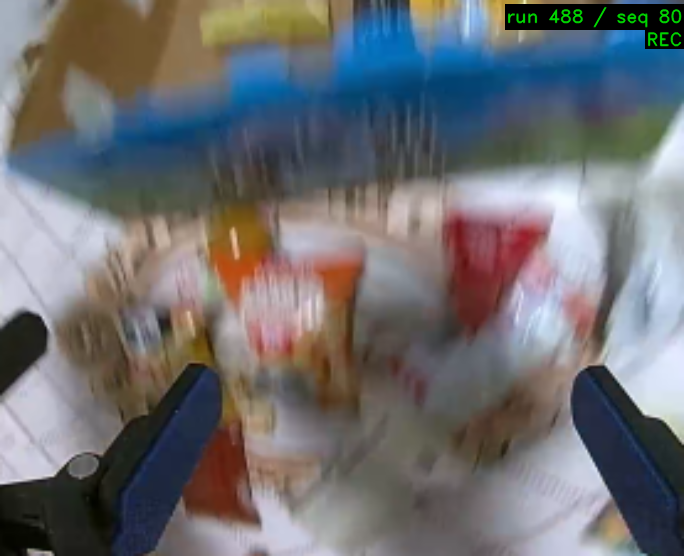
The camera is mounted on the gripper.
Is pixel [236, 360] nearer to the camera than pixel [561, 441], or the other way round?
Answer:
pixel [561, 441]
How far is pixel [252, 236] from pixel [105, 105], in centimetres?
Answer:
13.3 centimeters
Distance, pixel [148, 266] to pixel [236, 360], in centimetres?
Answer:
8.9 centimeters
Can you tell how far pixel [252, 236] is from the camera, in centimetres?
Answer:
27.1 centimeters
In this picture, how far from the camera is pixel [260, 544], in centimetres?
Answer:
27.9 centimeters
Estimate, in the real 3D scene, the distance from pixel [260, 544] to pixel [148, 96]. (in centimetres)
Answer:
32.2 centimeters
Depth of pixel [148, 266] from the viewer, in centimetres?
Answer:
29.3 centimeters
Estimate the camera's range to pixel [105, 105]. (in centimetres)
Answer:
25.7 centimeters
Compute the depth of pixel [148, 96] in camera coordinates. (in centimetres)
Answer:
29.6 centimeters
